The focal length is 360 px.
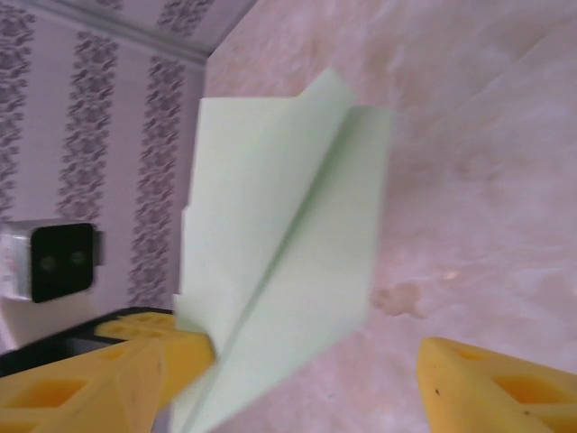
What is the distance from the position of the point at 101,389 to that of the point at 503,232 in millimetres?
229

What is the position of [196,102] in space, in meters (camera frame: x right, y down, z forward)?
(-0.192, -0.246, 0.738)

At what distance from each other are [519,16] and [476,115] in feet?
0.21

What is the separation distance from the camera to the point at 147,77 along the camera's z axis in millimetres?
686

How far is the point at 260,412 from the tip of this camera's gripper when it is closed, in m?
0.39

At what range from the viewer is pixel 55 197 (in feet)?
1.98

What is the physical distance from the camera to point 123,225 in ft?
2.17

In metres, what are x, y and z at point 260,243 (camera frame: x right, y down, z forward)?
(-0.013, 0.010, 0.159)

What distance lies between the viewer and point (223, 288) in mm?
168

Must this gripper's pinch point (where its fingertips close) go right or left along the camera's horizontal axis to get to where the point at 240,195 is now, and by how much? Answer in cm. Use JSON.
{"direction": "left", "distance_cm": 2.3}

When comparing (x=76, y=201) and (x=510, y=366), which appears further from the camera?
(x=76, y=201)

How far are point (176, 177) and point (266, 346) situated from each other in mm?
610

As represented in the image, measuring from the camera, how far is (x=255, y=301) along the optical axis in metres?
0.16

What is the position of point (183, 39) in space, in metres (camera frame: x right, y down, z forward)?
(-0.211, -0.363, 0.705)

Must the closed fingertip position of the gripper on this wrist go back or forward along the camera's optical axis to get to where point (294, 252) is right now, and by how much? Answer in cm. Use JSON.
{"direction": "forward", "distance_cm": 6.3}

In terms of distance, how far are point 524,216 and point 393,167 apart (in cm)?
11.0

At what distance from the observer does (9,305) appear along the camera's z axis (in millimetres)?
176

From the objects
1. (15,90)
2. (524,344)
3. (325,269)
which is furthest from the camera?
(15,90)

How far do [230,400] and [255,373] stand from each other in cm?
1.8

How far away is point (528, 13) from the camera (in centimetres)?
22.0

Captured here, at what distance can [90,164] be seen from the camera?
2.078 ft

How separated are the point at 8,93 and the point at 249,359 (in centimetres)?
65.3

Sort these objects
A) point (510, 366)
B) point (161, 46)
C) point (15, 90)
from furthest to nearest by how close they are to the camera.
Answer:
point (161, 46) > point (15, 90) > point (510, 366)

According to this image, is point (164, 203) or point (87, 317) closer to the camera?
point (87, 317)

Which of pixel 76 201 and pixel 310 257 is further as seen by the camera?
pixel 76 201

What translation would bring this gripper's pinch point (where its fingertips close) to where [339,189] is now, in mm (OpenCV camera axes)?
(21, -48, 56)

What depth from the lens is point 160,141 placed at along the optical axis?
2.289ft
